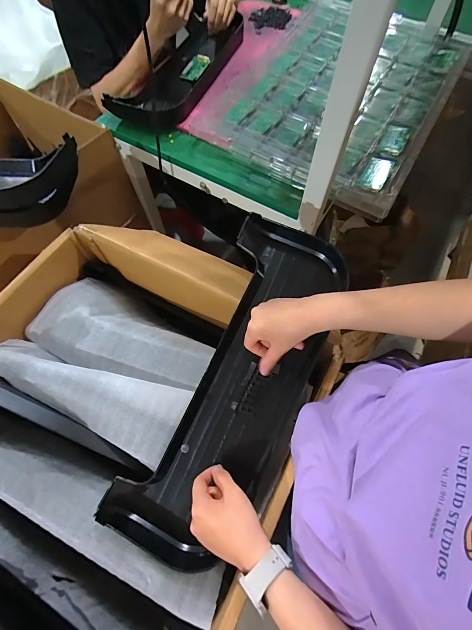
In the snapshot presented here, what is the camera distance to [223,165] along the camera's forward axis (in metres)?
0.697

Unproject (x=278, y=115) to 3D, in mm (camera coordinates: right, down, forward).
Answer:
(97, -452, 705)

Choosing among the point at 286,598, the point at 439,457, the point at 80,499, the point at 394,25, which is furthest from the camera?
the point at 394,25

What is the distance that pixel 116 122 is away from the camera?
74.3 centimetres

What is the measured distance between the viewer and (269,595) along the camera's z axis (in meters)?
0.307

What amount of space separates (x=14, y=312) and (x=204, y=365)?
34.4 cm

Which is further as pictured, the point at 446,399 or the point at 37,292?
the point at 37,292

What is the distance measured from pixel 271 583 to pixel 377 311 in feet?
1.034

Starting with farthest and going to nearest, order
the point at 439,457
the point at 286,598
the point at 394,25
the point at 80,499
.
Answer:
the point at 394,25, the point at 80,499, the point at 286,598, the point at 439,457

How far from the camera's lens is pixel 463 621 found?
0.160m

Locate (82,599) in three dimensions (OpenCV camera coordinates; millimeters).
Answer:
(-223, 414, 450)

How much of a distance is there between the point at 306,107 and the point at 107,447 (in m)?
0.823

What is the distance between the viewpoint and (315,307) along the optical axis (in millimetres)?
400

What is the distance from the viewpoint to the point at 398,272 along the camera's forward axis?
4.868 feet

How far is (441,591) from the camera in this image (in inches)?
6.86

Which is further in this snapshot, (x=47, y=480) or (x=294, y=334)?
(x=47, y=480)

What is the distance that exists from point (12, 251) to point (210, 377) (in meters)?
0.556

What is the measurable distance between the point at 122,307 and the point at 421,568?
1.900ft

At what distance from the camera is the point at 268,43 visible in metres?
0.828

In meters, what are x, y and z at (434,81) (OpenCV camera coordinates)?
(0.485, -0.571, 0.758)

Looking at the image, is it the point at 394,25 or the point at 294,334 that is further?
the point at 394,25

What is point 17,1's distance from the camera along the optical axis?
112.5 cm

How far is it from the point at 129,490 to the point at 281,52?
3.386ft
